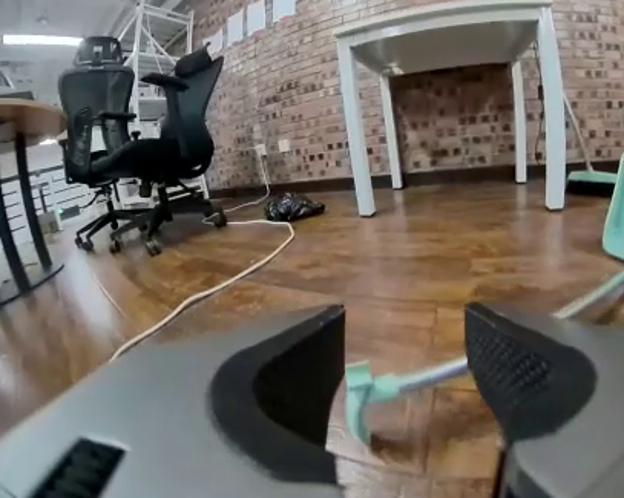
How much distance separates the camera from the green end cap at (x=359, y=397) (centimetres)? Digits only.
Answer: 17.7
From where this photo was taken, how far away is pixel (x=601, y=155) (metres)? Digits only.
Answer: 0.529
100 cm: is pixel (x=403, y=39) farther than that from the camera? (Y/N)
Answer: N
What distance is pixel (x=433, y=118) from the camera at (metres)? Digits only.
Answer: 1.024
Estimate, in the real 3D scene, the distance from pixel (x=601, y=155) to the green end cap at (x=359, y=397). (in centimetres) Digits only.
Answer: 162.8
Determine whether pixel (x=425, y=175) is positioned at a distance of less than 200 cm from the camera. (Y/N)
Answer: Y
